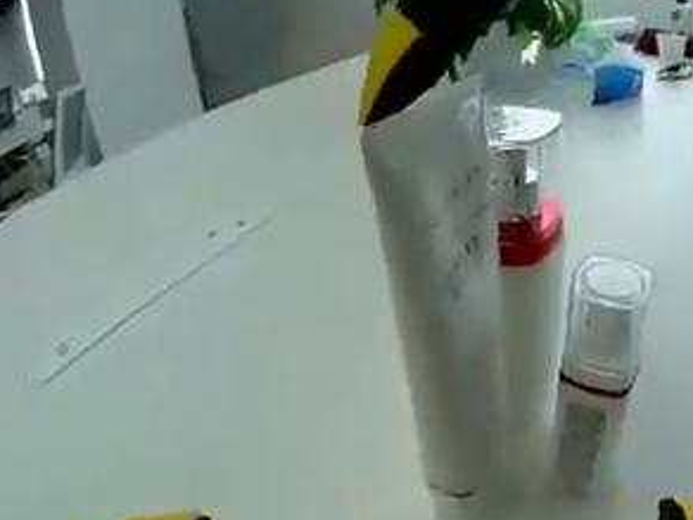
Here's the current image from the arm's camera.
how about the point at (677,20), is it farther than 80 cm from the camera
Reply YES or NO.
YES
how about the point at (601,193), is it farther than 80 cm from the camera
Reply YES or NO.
NO
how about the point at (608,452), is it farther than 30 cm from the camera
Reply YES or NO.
NO
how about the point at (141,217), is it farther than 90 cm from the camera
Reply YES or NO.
NO
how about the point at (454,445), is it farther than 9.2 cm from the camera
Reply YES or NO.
YES
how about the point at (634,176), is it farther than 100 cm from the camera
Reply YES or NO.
NO
